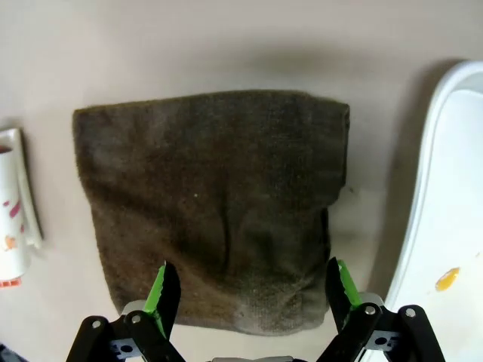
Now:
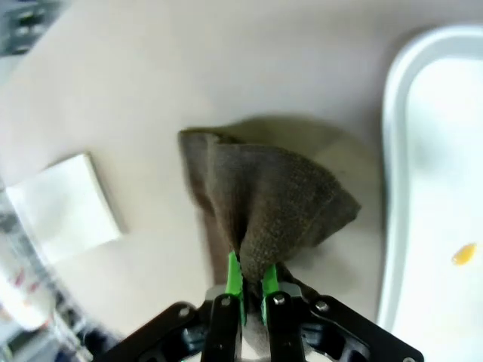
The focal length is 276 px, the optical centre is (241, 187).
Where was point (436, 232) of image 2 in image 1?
[429, 256]
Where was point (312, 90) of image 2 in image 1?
[338, 91]
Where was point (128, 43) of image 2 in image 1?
out of view
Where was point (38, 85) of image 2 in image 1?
out of view
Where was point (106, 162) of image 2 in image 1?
[34, 142]
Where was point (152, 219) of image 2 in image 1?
[83, 225]
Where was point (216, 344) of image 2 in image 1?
on the gripper
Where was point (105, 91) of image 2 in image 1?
[59, 47]
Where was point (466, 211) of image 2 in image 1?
[457, 236]
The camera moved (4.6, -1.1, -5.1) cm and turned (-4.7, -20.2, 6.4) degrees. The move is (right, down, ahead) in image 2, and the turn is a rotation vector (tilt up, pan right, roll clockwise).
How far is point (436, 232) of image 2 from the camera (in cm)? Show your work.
Same point in image 1: (429, 256)
Lens distortion: too large to triangulate
Estimated depth ≈ 15.4 cm
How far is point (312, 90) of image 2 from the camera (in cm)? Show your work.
Same point in image 1: (338, 91)
Lens distortion: too large to triangulate
Estimated depth ≈ 15.8 cm
